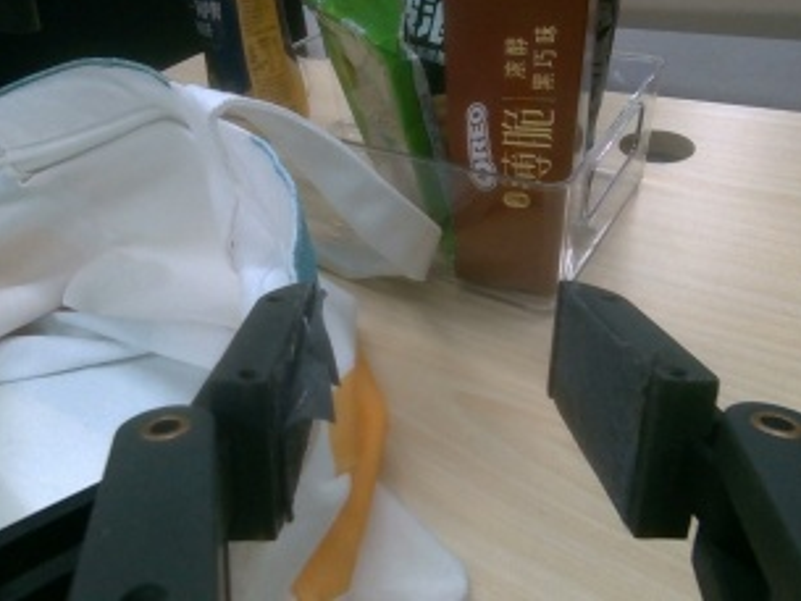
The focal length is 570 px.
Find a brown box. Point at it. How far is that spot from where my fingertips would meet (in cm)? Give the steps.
Where the fingertips would meet: pixel (431, 320), depth ≈ 11.2 cm
Brown box: pixel (518, 17), depth ≈ 20.9 cm
Ahead = object depth - fingertip depth = 20.9 - 11.2 = 9.7 cm
Right of the fingertips ≈ 4.0 cm
Down from the fingertips ≈ -10.6 cm
Distance = √(ahead² + right² + down²) = √(9.7² + 4.0² + (-10.6)²) = 14.9 cm
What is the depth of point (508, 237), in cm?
27.4
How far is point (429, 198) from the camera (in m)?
0.28
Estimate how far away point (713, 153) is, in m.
0.39
